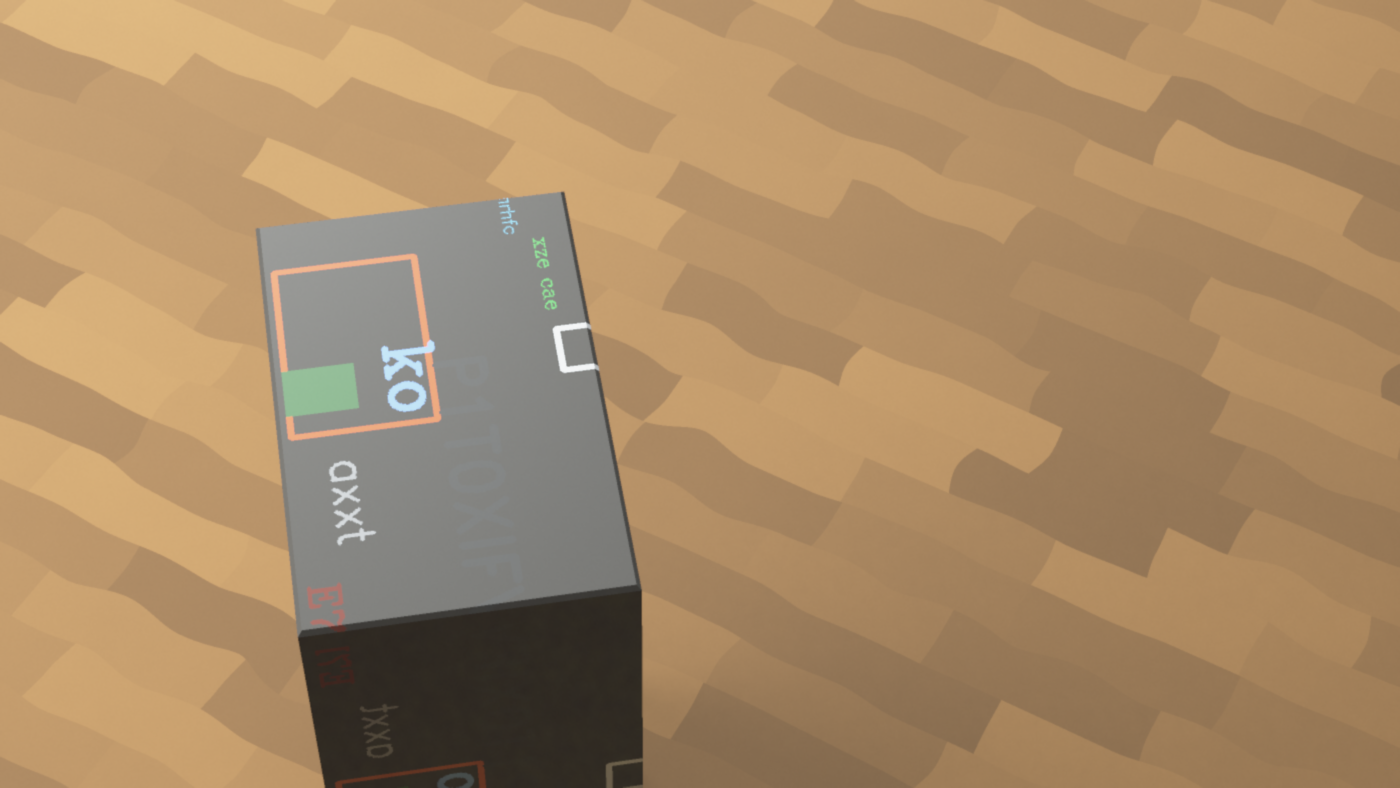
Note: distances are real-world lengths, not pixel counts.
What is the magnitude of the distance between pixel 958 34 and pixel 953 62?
1.1 cm

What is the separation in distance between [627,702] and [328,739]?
0.052 meters

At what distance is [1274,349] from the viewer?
0.720m

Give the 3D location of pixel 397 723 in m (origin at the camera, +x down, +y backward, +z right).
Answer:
(0.057, -0.489, -0.052)

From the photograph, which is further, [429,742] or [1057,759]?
[1057,759]

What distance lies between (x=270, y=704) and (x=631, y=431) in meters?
0.114

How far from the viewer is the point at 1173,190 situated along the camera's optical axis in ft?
2.473

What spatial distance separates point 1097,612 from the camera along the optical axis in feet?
2.199

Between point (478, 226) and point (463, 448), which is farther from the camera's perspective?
point (478, 226)

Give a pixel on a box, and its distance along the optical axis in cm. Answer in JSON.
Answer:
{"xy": [453, 501], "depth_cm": 48.0}

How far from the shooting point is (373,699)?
0.482 meters

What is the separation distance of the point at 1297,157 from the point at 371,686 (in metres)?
0.374

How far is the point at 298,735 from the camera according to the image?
0.647m

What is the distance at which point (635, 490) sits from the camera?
0.690 meters

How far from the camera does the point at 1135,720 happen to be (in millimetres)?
652

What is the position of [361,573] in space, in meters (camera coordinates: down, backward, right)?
(0.030, -0.470, -0.056)

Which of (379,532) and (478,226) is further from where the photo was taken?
(478,226)

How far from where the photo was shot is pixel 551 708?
19.45 inches
